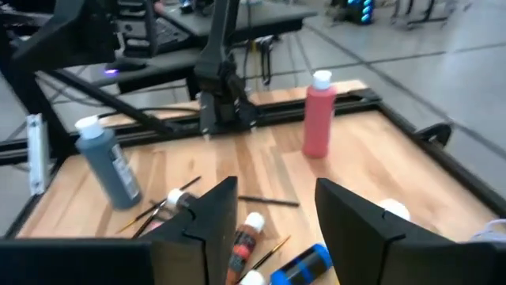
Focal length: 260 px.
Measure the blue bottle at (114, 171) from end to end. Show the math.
Actual size: about 15.9 cm
Endpoints: (82, 119), (134, 204)
Size in pixels = sqrt((134 - 82)^2 + (204 - 119)^2) = 100 px
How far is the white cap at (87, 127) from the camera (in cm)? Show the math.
Actual size: about 3.0 cm
Endpoints: (79, 132), (99, 122)
Size in pixels = sqrt((99 - 79)^2 + (132 - 122)^2) = 22 px
Distance = focal length * actual size / size in pixels = 260 * 3.0 / 22 = 35.5 cm
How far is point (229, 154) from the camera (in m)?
0.53
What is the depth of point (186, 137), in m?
0.59
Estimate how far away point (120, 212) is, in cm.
42.6
